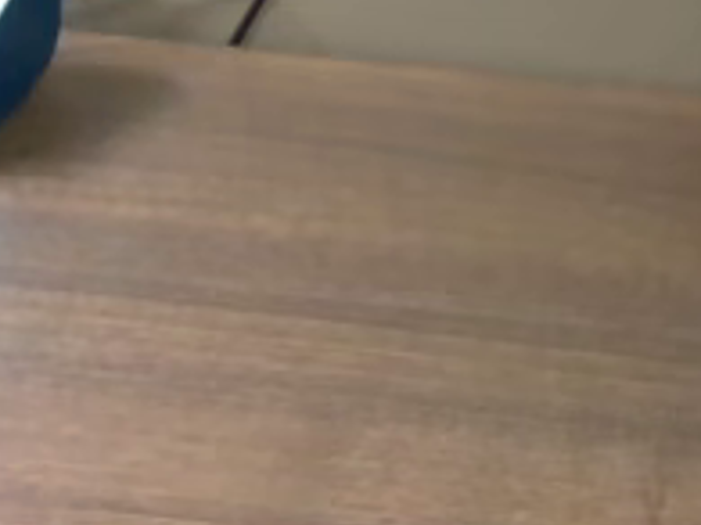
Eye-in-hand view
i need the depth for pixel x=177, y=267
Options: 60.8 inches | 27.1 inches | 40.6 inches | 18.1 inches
18.1 inches
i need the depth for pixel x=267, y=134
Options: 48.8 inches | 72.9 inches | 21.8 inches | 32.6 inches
21.8 inches
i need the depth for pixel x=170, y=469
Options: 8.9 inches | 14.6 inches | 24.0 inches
14.6 inches
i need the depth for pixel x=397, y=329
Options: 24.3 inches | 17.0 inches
17.0 inches
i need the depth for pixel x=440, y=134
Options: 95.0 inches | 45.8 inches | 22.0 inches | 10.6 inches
22.0 inches
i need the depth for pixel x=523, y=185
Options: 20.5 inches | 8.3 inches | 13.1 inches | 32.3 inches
20.5 inches
